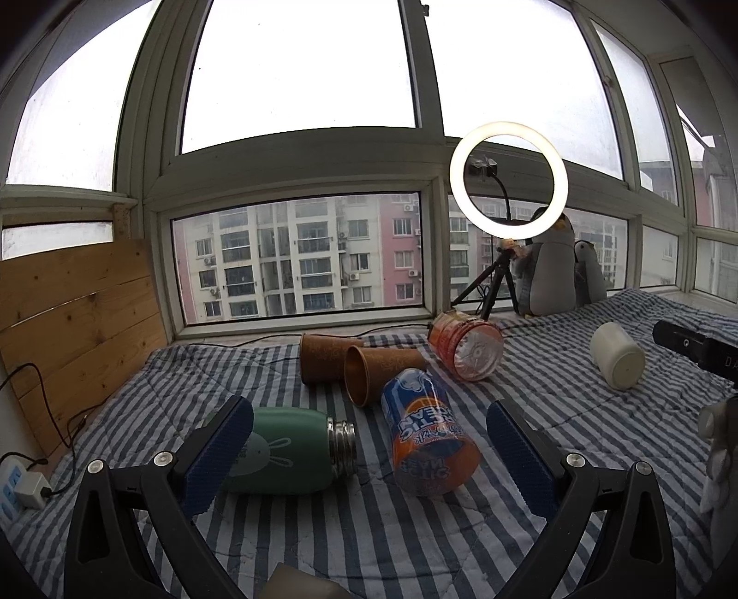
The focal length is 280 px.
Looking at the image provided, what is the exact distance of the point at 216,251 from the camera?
62.5 cm

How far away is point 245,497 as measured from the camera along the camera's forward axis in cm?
19.0

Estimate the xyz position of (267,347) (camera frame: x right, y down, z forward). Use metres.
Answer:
(-0.193, 0.062, 0.508)

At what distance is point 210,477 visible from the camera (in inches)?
2.74

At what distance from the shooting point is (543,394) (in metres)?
0.314

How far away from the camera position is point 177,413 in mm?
299

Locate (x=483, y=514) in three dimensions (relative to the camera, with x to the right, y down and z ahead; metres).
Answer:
(0.087, 0.154, 0.166)

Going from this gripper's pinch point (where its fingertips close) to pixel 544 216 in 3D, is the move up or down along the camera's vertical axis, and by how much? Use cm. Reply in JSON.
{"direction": "up", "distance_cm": 23.9}

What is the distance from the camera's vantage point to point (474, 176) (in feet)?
1.819

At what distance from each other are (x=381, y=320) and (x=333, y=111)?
519 millimetres

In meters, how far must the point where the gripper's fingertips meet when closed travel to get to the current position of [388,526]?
0.129

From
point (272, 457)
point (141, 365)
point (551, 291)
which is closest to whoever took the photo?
point (272, 457)

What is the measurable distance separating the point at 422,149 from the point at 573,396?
22.38 inches

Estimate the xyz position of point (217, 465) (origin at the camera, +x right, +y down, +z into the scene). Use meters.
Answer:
(-0.051, 0.050, 0.075)

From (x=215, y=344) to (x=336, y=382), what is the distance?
0.322m

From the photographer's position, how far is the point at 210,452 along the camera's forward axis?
0.237 ft

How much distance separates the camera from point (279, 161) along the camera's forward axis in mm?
529

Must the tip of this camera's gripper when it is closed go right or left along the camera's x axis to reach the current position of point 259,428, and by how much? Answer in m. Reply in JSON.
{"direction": "left", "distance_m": 0.083}

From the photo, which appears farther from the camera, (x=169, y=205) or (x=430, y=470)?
(x=169, y=205)

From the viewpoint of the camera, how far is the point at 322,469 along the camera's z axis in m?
0.186

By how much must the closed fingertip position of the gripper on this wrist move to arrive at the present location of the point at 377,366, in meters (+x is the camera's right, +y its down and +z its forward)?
(0.009, 0.022, 0.179)

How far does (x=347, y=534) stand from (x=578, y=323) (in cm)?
63.8

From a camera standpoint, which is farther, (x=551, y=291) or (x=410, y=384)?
(x=551, y=291)

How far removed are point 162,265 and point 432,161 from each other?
69.9cm

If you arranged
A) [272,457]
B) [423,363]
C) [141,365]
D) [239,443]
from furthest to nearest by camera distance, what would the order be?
[141,365] > [423,363] > [272,457] > [239,443]

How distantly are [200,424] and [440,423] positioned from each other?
27.8 centimetres

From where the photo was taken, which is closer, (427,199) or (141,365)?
(141,365)
